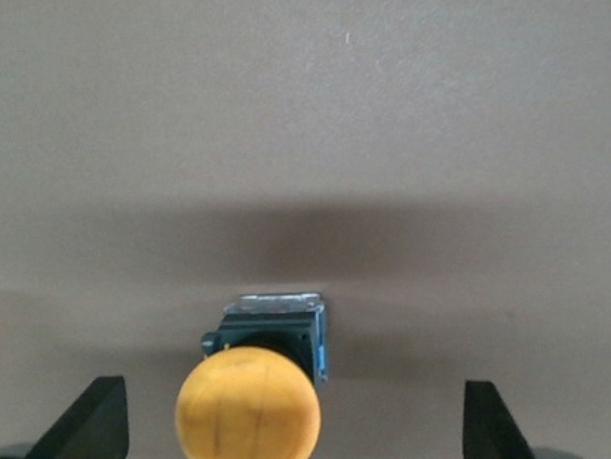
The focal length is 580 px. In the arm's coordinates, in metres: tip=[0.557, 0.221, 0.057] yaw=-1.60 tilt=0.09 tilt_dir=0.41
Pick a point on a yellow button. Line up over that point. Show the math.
Yellow button: at (248, 419)
Spot straight below the gripper: (301, 395)
Error right in the picture ≈ -0.013 m
Error up in the picture ≈ -0.001 m
Picture right, in the arm's axes = (cos(yaw), sin(yaw)) = (cos(-1.60), sin(-1.60)) = (-0.029, -1.000)
Picture up, in the arm's axes = (-sin(yaw), cos(yaw)) = (1.000, -0.029)
Move = error right * picture right + error up * picture up = -0.013 * (-0.029, -1.000) + (-0.001) * (1.000, -0.029) = (-0.001, 0.013) m
New position = tip + move = (0.557, 0.221) + (-0.001, 0.013) = (0.556, 0.234) m
Distance to move = sqrt((-0.001)^2 + 0.013^2) = 0.013 m
Lined up to begin with (within 0.02 m)? 0.013 < 0.02, so yes
